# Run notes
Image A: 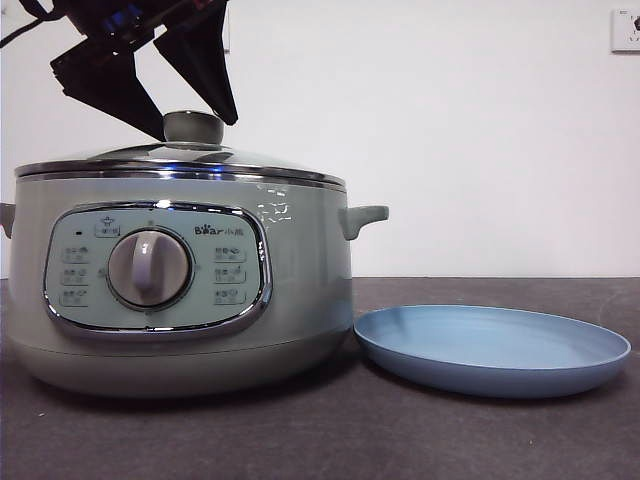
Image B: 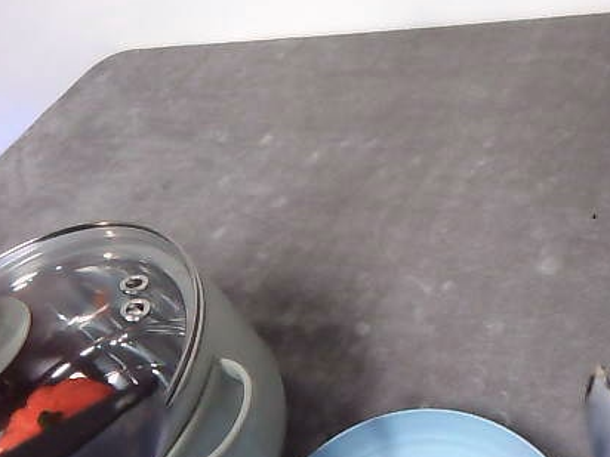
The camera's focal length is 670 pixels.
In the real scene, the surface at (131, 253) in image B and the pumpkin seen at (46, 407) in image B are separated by 10.6 centimetres, point to point.
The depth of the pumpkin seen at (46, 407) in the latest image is 41.4 centimetres.
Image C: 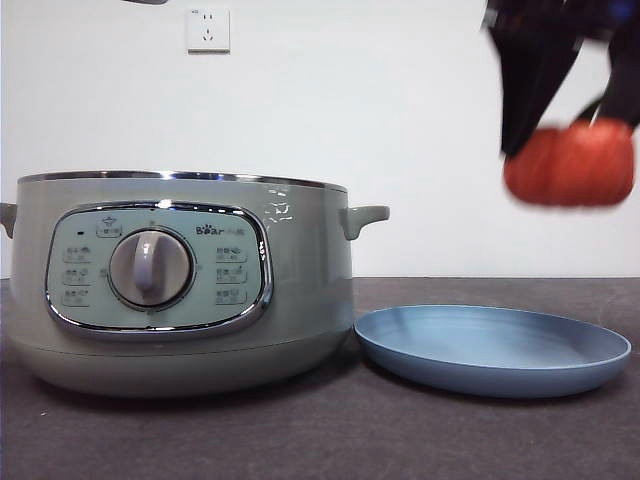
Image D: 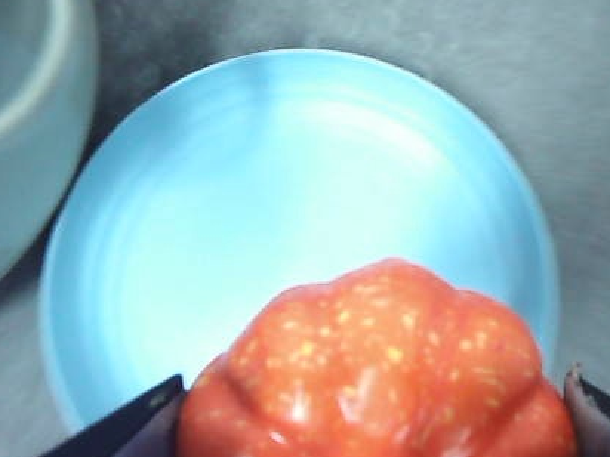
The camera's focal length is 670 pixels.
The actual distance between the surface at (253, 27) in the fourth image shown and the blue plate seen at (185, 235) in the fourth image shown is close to 10.2 centimetres.
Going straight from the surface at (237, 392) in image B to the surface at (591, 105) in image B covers 40.4 centimetres.
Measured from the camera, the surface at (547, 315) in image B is 44.1 centimetres away.
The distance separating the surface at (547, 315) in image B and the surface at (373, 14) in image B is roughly 48.4 centimetres.
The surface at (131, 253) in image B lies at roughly 44.9 centimetres from the camera.
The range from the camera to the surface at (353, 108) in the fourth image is 29.5 centimetres.
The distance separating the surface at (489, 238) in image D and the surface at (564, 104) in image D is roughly 7.5 centimetres.
